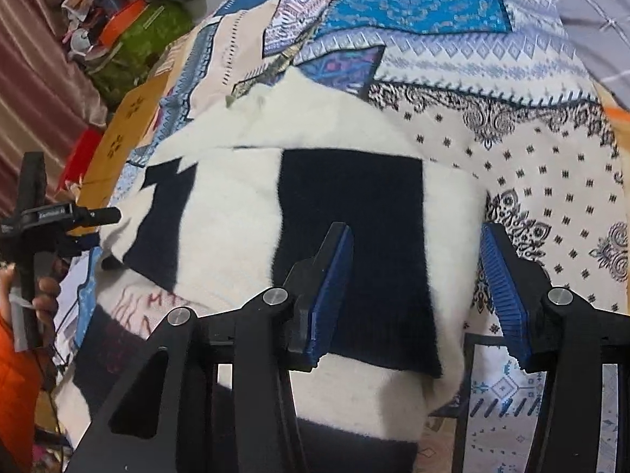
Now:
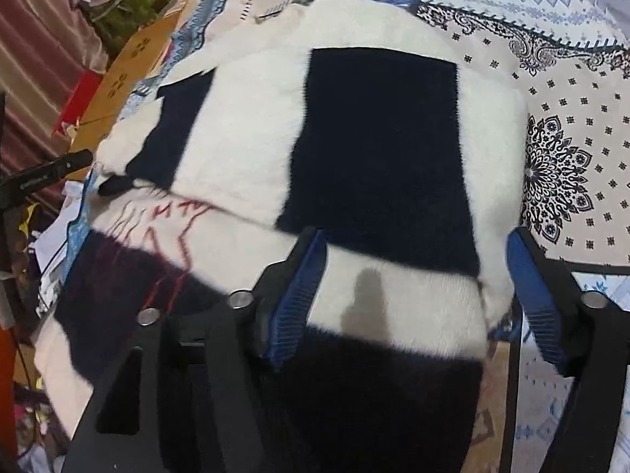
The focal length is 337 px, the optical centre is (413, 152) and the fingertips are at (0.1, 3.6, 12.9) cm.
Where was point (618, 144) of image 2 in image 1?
[580, 211]
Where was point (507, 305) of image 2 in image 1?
[450, 392]
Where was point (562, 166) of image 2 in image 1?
[519, 241]
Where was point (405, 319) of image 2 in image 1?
[361, 410]
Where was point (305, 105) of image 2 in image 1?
[280, 210]
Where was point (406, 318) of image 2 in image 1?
[362, 409]
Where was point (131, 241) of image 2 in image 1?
[131, 327]
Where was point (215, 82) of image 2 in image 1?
[197, 179]
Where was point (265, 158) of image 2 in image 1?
[248, 264]
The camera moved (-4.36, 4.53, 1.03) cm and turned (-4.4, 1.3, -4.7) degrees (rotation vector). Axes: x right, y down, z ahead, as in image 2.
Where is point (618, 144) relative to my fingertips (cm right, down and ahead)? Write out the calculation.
Same point in image 1: (580, 211)
Lens distortion: too large to triangulate
Estimated depth ≈ 24.0 cm
Right of the camera ≈ 16.8 cm
Down from the camera ≈ -0.6 cm
From the fingertips = (right, down, depth) − fingertips = (16.8, -0.6, 24.0) − (0.1, 3.6, 12.9) = (16.7, -4.2, 11.1) cm
Between the fingers? no
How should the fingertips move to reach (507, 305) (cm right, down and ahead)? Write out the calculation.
Same point in image 1: (450, 392)
Lens distortion: too large to triangulate
Estimated depth ≈ 15.7 cm
Right of the camera ≈ 4.8 cm
Down from the camera ≈ 8.0 cm
From the fingertips = (right, down, depth) − fingertips = (4.8, 8.0, 15.7) − (0.1, 3.6, 12.9) = (4.7, 4.4, 2.8) cm
Between the fingers? no
